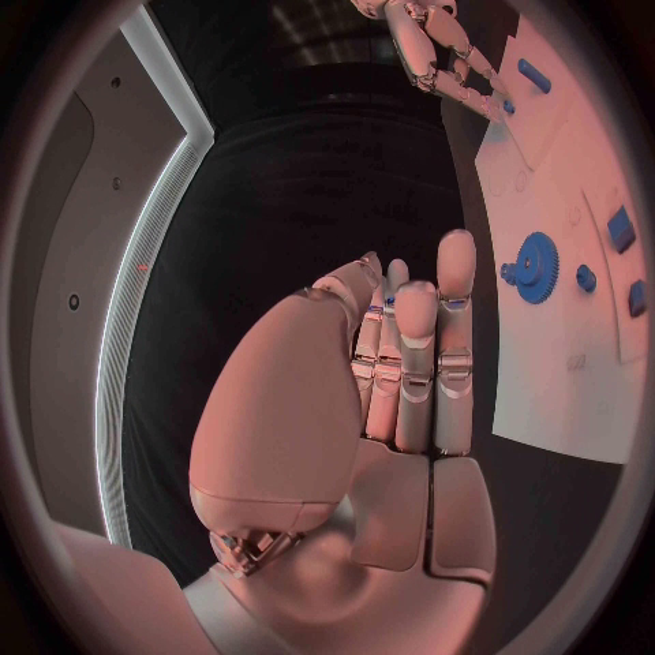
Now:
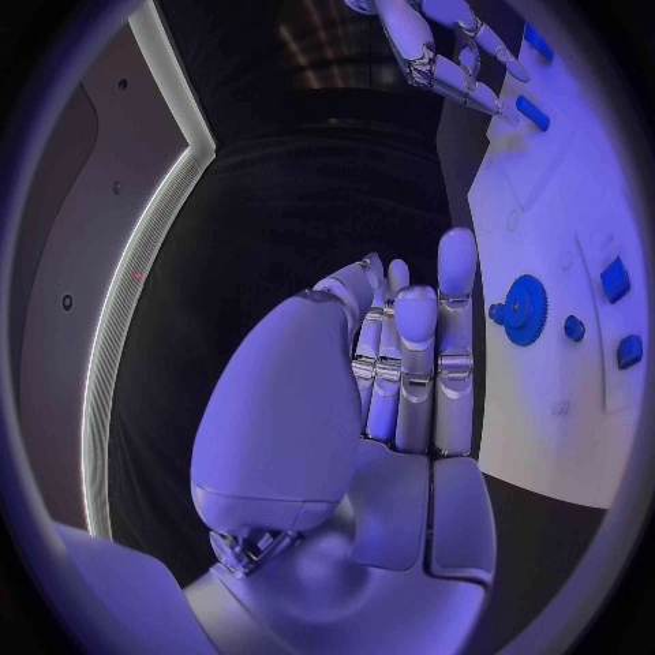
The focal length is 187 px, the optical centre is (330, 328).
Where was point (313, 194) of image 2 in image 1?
[316, 171]
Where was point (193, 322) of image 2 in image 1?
[200, 308]
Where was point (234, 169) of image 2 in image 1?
[234, 154]
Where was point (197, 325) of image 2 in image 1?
[205, 310]
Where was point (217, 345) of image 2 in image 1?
[226, 329]
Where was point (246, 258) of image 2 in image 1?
[251, 240]
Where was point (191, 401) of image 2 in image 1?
[203, 387]
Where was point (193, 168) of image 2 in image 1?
[192, 156]
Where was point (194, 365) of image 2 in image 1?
[204, 350]
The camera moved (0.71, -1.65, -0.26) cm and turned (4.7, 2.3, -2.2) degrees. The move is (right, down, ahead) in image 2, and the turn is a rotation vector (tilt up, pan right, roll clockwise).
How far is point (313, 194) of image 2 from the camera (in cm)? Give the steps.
Match in image 1: (316, 171)
Lens distortion: too large to triangulate
Depth by eye ≈ 79.6 cm
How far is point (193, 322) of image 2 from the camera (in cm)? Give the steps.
Match in image 1: (200, 308)
Lens distortion: too large to triangulate
Depth by eye ≈ 72.4 cm
